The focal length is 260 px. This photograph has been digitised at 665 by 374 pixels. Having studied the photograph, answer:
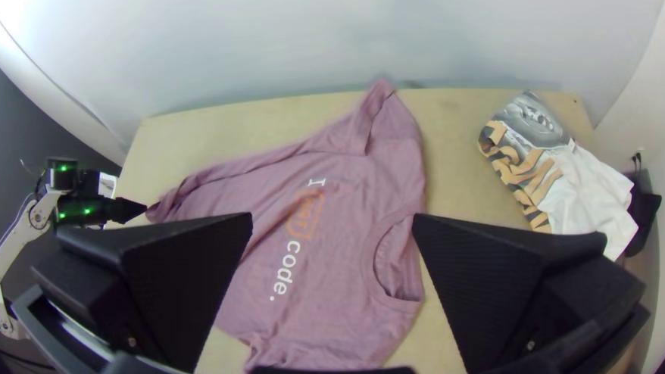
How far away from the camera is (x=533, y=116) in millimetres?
287

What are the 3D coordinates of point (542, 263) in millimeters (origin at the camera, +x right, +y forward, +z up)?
(44, 40, -18)

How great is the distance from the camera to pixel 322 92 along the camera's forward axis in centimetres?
53.3

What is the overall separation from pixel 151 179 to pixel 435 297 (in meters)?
0.669

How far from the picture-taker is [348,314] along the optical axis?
0.333m

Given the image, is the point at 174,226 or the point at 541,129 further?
the point at 541,129

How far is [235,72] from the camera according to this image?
0.500 metres

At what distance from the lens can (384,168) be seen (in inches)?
15.71

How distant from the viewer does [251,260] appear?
0.405 metres

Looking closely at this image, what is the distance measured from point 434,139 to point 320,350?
36.6 centimetres

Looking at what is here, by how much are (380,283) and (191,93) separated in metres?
0.615

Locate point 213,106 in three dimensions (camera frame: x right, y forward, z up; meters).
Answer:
(-0.317, 0.612, 0.205)

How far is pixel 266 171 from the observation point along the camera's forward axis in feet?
1.509

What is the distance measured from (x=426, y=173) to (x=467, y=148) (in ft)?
0.268

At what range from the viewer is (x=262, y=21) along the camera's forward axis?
380mm

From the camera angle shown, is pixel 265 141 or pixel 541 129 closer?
pixel 541 129

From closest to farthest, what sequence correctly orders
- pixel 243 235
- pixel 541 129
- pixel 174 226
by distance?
pixel 174 226, pixel 243 235, pixel 541 129

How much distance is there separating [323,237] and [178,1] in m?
0.495

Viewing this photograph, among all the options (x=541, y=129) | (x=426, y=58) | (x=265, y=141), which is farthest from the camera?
(x=265, y=141)

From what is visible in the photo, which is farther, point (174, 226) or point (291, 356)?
point (291, 356)

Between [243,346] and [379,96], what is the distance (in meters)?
0.500

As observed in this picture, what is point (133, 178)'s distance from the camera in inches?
23.13

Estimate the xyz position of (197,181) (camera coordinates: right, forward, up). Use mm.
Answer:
(-286, 500, 5)
